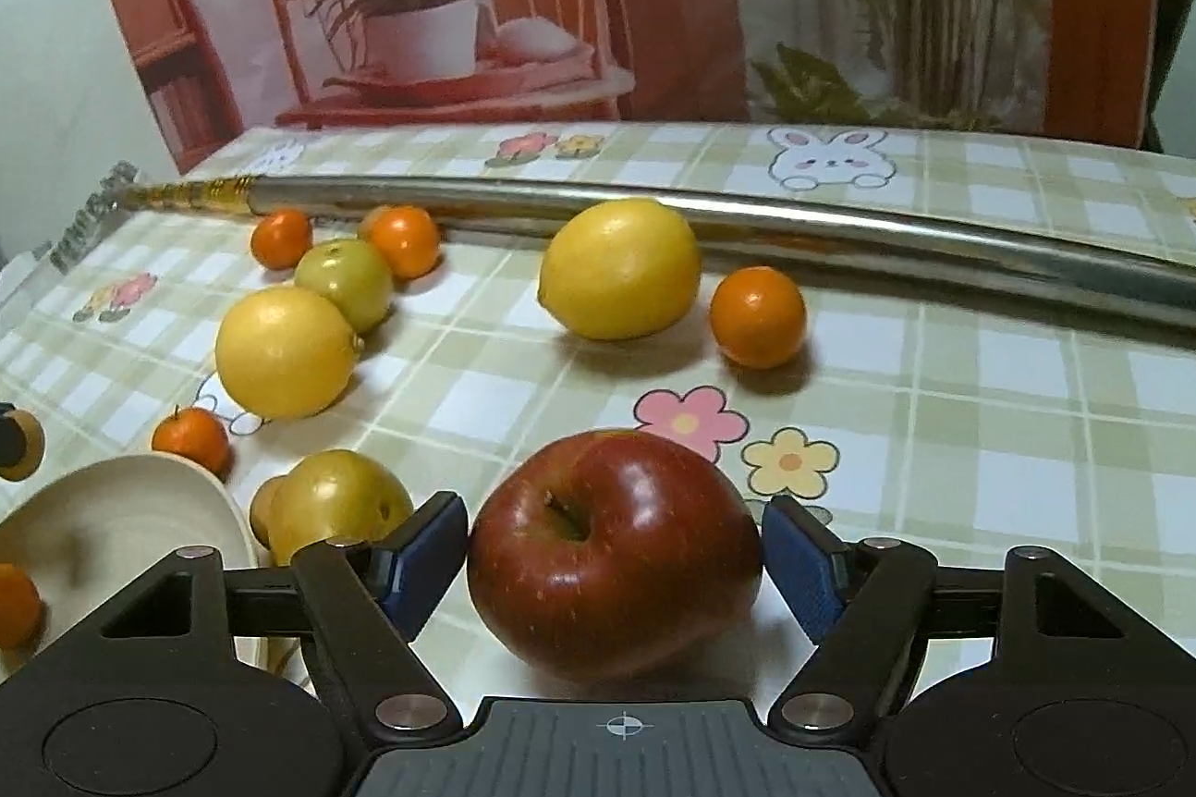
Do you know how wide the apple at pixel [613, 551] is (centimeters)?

5.6 centimeters or so.

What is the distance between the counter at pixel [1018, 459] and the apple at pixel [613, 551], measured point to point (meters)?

roughly 0.157 meters

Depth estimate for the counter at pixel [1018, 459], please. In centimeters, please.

Somewhere near 20.2 centimeters.

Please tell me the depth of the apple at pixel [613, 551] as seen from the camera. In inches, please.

Close to 4.7 inches.

